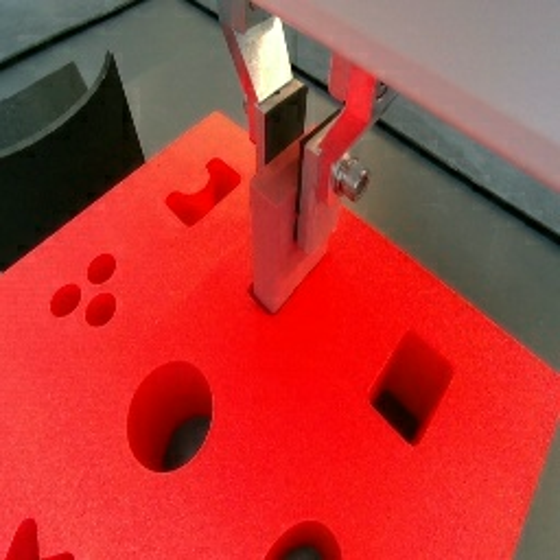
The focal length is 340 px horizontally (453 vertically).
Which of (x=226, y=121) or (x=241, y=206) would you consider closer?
(x=241, y=206)

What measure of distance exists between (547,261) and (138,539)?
27.3 centimetres

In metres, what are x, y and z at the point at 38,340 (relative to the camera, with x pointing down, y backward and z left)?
(0.020, -0.158, 0.110)

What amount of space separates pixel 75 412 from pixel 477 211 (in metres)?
0.28

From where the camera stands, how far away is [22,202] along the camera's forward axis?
231 mm

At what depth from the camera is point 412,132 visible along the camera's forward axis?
29.1 cm

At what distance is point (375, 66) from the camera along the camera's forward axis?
6.6cm

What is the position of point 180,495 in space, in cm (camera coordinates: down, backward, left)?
(5.9, -12.6, 3.4)

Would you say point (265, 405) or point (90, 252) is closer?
point (265, 405)

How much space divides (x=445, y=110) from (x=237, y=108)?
0.962 feet

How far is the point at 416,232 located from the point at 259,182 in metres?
0.16

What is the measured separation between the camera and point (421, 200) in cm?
26.3

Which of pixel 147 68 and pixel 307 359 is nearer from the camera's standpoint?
pixel 307 359

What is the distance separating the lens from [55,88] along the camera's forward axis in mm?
300

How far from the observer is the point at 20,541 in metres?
0.12

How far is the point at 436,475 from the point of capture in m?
0.13

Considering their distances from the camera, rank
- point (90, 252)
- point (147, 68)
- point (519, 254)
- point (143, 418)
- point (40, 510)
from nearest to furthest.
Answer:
point (40, 510), point (143, 418), point (90, 252), point (519, 254), point (147, 68)

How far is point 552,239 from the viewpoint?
24.1cm

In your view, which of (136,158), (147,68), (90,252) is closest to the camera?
(90,252)

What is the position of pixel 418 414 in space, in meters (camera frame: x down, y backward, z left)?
(0.051, -0.176, -0.075)

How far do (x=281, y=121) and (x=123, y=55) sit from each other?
343 mm

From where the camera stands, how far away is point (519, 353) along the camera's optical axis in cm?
14.9

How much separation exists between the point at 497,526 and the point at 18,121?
37.9cm
